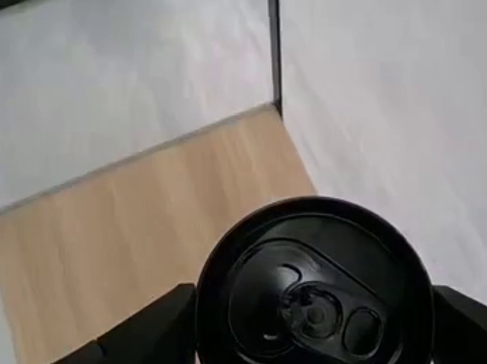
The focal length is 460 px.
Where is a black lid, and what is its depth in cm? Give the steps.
Position in the image: (314, 287)
Endpoints: (197, 320), (432, 320)
Apparent size = 432 - 197 = 235 px
True size ~ 4.9 cm
Depth = focal length * true size / apparent size = 460 * 4.9 / 235 = 9.6 cm
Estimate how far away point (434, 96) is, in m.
0.33
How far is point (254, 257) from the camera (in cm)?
9.7
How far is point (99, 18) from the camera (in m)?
0.37
